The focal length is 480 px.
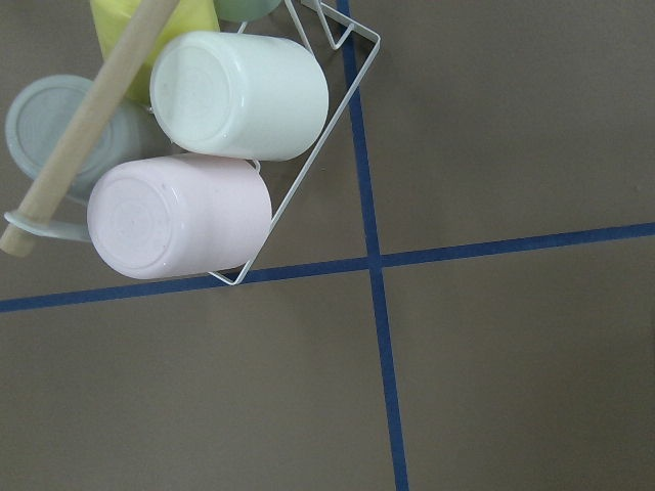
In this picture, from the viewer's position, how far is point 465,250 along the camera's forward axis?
370mm

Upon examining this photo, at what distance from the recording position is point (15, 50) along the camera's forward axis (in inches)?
15.80

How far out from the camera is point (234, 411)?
1.242 feet

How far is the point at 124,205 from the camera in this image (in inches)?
8.92

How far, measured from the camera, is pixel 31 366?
15.40 inches

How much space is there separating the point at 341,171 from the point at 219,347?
171mm

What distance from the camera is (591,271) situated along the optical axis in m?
0.36

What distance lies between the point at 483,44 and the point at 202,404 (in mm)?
362

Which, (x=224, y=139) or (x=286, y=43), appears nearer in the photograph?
(x=224, y=139)

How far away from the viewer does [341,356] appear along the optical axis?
374mm

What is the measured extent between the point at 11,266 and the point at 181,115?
0.26 m

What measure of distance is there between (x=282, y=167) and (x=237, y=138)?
145mm

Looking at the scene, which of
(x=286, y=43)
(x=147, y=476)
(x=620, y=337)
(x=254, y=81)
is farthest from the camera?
(x=147, y=476)

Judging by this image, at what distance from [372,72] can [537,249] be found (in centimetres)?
19.0

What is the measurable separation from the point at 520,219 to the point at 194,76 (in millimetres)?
261

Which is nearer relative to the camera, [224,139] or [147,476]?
[224,139]

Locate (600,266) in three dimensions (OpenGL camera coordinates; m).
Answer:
(0.207, -0.014, -0.362)

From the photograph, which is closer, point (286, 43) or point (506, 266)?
point (286, 43)

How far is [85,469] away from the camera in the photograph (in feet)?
1.26

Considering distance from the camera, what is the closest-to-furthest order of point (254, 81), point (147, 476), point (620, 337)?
point (254, 81) → point (620, 337) → point (147, 476)

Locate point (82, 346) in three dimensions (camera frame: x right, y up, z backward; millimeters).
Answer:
(-201, -80, -389)

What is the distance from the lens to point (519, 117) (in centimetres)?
37.1

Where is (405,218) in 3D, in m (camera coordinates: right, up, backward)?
(0.061, 0.024, -0.374)
